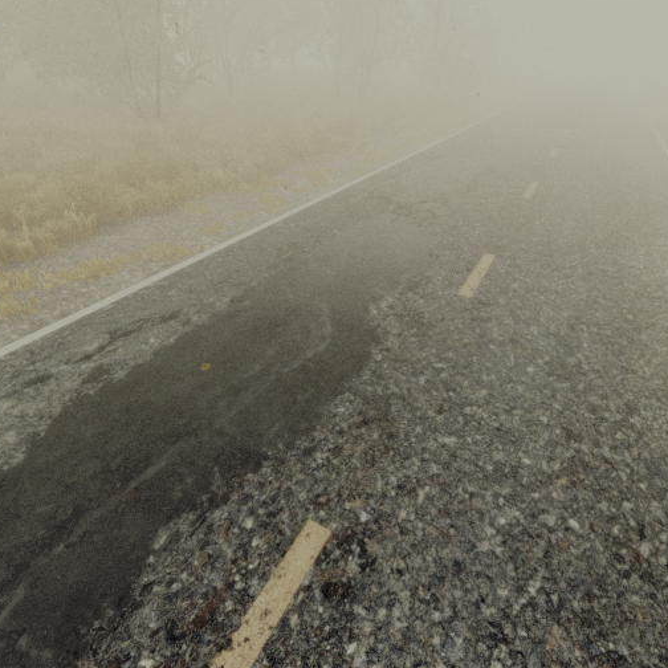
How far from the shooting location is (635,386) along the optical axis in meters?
4.04

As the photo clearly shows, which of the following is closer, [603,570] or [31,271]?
[603,570]

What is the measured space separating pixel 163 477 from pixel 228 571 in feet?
2.84

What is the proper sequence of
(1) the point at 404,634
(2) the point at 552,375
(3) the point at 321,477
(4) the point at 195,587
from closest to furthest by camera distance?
(1) the point at 404,634 < (4) the point at 195,587 < (3) the point at 321,477 < (2) the point at 552,375

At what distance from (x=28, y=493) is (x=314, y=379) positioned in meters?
2.18

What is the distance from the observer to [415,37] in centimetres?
2726

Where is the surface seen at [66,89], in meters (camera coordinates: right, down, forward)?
(-10.80, -9.98, 17.72)

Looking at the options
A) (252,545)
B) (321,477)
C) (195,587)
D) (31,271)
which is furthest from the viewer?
(31,271)

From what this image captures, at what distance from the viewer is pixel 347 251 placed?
631 centimetres

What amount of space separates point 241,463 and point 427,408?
1590mm

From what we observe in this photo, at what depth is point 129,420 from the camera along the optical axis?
355 centimetres

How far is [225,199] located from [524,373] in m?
6.84

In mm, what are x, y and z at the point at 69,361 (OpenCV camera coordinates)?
(-2473, 246, 4195)

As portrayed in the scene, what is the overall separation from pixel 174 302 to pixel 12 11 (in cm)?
1535

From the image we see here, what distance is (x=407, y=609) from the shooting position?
2.43m

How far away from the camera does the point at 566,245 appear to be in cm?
679

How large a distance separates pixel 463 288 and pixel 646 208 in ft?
21.5

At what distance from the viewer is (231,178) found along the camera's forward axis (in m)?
9.08

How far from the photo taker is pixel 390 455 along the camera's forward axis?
3.27 meters

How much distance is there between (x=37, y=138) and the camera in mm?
10662

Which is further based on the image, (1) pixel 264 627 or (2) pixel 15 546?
(2) pixel 15 546

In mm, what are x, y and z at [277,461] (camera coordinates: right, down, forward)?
(-406, 941, 3216)

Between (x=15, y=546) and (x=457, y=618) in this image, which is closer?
(x=457, y=618)
